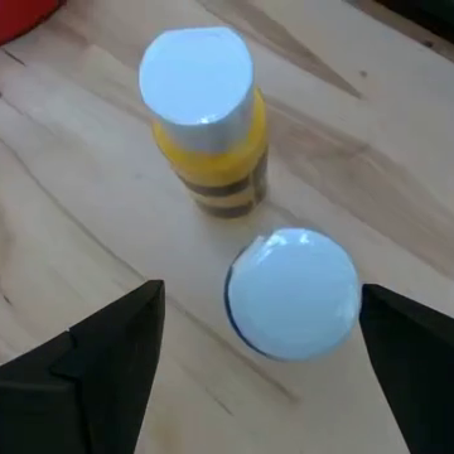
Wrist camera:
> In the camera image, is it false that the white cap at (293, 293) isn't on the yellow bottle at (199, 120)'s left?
no
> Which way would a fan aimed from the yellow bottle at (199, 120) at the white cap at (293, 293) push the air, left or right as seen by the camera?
right
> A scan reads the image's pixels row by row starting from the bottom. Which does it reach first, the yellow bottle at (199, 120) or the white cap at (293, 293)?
the white cap
